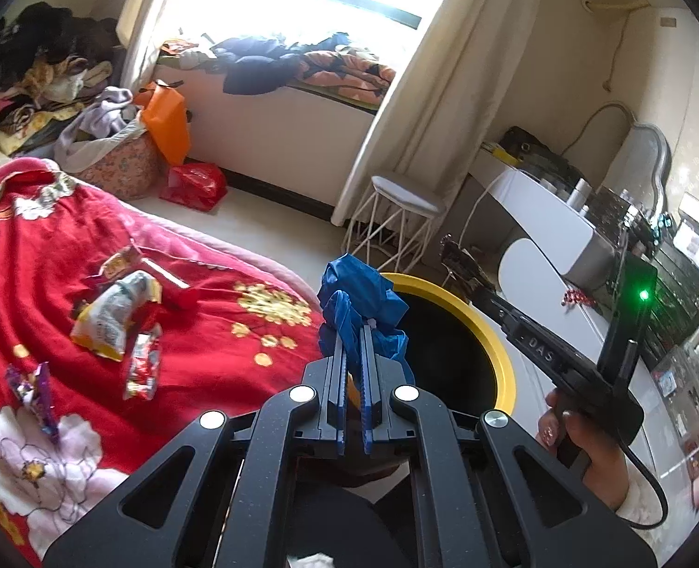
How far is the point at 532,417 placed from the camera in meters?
0.466

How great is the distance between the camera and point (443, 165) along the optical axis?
124.0 cm

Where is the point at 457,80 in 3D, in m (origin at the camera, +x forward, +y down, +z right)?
(0.973, -0.902, 0.484)

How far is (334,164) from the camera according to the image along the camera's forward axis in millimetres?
1384

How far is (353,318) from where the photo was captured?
0.121 m

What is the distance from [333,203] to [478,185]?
781 mm

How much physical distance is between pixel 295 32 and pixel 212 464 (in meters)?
1.885

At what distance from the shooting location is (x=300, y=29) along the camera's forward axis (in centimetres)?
115.5

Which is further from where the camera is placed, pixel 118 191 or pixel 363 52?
pixel 363 52

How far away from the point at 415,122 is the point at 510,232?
775 millimetres

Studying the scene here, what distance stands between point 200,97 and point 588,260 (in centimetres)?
181.1

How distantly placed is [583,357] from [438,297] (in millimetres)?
312

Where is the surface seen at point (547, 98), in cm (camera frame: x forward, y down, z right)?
(97.7, -94.2, 103.3)

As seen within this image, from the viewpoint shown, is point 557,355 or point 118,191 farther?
point 118,191

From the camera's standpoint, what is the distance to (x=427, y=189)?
1235mm

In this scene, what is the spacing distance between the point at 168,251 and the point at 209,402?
0.212 metres

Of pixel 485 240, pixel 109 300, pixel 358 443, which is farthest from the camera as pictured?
pixel 485 240

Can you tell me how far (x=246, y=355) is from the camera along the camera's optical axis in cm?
25.3

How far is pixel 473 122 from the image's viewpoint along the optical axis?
3.564 feet

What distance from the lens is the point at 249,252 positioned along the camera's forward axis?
392 mm

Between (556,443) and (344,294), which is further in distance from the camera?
(556,443)

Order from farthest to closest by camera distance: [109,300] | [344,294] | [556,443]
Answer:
[109,300], [556,443], [344,294]

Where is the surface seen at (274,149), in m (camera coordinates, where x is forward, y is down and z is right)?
(1.362, -0.706, -0.396)
